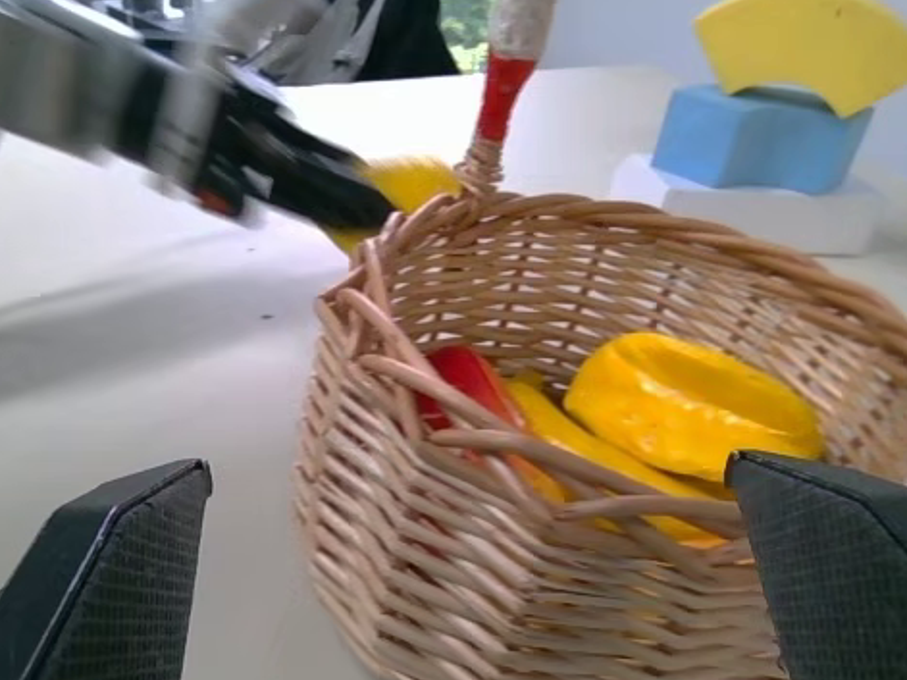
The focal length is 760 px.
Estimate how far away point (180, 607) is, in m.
0.089
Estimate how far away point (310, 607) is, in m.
0.243
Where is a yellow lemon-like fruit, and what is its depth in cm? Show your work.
Pixel: (673, 401)
Endpoints: (670, 471), (728, 355)
Apparent size = sqrt((728 - 670)**2 + (471 - 355)**2) = 130 px
Physical size ~ 4.7 cm
Depth = focal length * physical size / apparent size = 760 * 4.7 / 130 = 27.5 cm
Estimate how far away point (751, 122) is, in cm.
46.6
